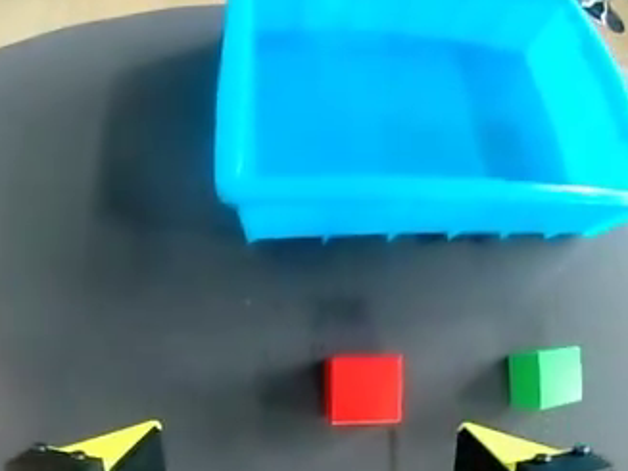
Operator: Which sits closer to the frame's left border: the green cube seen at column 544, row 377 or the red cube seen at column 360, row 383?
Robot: the red cube
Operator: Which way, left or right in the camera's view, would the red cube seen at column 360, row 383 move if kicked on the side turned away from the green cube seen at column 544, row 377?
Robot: right
